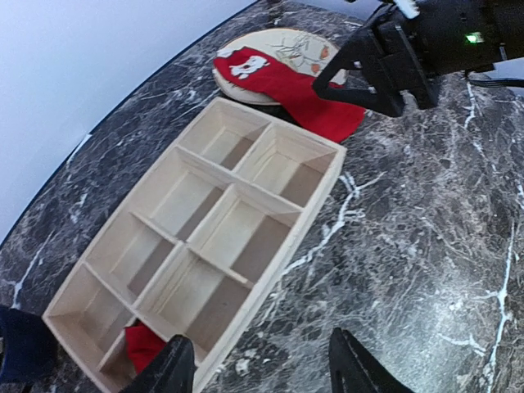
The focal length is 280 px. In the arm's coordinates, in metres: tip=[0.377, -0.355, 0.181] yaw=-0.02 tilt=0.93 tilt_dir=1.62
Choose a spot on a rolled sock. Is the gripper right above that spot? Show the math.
Rolled sock: at (143, 344)
Where the gripper would land: (275, 343)
Error right in the picture ≈ -0.109 m
Error up in the picture ≈ -0.006 m
Picture right, in the arm's axes = (cos(yaw), sin(yaw)) = (cos(-0.02), sin(-0.02)) = (1.000, -0.020)
Picture up, in the arm's axes = (-sin(yaw), cos(yaw)) = (0.020, 1.000)
Move = error right · picture right + error up · picture up = -0.109 · (1.000, -0.020) + (-0.006) · (0.020, 1.000) = (-0.109, -0.004) m
Goal = tip + move = (0.377, -0.355) + (-0.109, -0.004) = (0.268, -0.359) m
Length of the move = √((-0.109)² + (-0.004)²) = 0.109 m
Lined up (within 0.02 m)? 0.109 ≥ 0.02, so no
